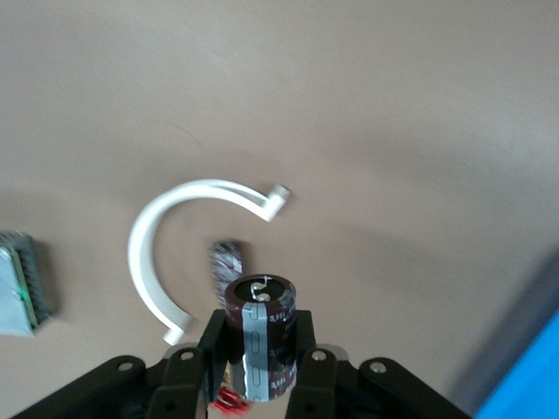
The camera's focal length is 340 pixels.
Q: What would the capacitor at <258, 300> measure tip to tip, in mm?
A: 52 millimeters
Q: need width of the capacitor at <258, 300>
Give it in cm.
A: 2.6 centimeters
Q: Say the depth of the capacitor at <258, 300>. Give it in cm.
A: 13.6 centimeters
